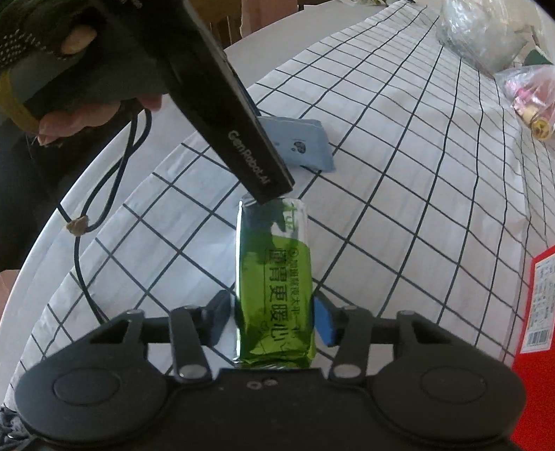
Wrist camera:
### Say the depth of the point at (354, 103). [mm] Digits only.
254

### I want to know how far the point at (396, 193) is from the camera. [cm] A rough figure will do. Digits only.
21

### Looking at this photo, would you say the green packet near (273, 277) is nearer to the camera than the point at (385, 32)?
Yes

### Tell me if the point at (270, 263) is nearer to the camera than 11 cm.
No

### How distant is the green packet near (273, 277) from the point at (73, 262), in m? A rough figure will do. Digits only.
0.17

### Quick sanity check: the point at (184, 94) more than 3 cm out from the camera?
Yes

